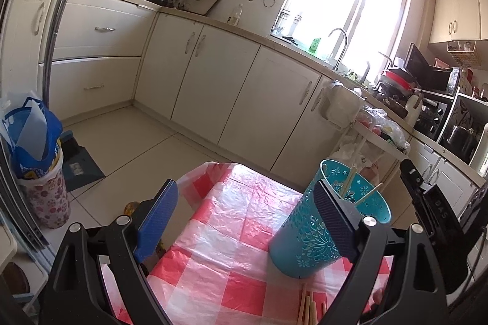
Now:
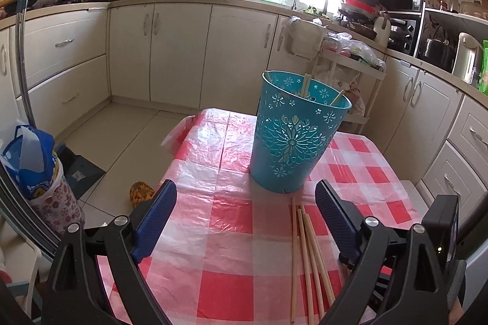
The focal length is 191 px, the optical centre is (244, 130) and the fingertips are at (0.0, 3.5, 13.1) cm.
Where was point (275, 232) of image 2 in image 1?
[282, 316]
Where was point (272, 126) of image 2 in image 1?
[315, 226]
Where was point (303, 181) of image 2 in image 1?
[319, 270]
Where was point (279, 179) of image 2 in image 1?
[300, 268]
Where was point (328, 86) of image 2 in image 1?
[368, 182]
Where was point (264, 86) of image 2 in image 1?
[317, 175]
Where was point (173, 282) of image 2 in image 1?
out of view
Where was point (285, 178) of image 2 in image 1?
[306, 268]
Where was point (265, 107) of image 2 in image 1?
[313, 205]
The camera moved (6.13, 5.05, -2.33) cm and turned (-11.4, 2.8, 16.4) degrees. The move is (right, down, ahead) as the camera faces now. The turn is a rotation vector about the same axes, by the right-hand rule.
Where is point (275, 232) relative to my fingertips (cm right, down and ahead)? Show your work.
Match in image 1: (282, 316)
Lens distortion: too large to triangulate
Depth by eye ≈ 22.0 cm
Right of the camera ≈ 3.9 cm
Down from the camera ≈ 13.2 cm
From the fingertips = (right, down, depth) - fingertips = (3.9, 13.2, 22.0) - (0.0, 3.5, 13.1) = (3.9, 9.7, 8.9) cm
Between the fingers? no
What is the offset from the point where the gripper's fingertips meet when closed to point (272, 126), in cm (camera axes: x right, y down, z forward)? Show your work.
Match in image 1: (315, 226)
Lens distortion: too large to triangulate
Depth by eye ≈ 23.6 cm
Right of the camera = (x - centre x) · depth / focal length = (272 - 244) · 23.6 / 191 = 3.5 cm
Down from the camera = (y - centre y) · depth / focal length = (126 - 130) · 23.6 / 191 = -0.5 cm
From the fingertips = (right, down, depth) - fingertips = (3.5, -0.5, 23.6) - (0.0, 3.5, 13.1) = (3.5, -4.0, 10.5) cm
Between the fingers? no
